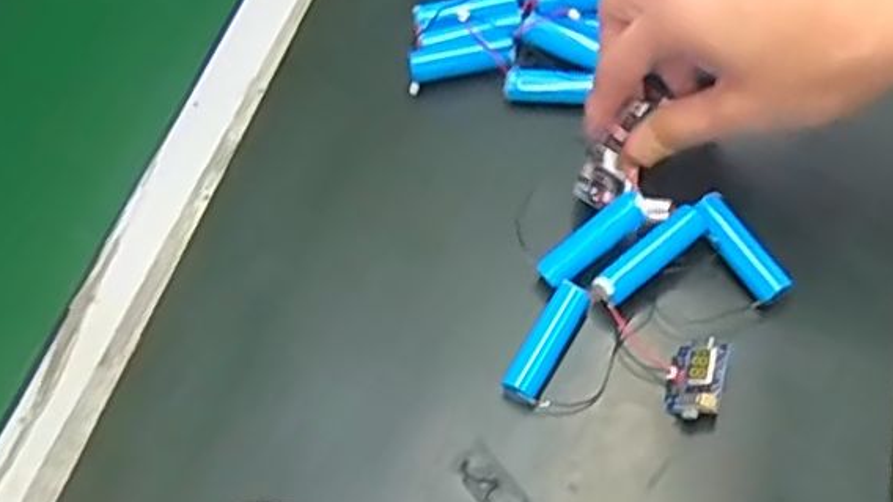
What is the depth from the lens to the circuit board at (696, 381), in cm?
34.7
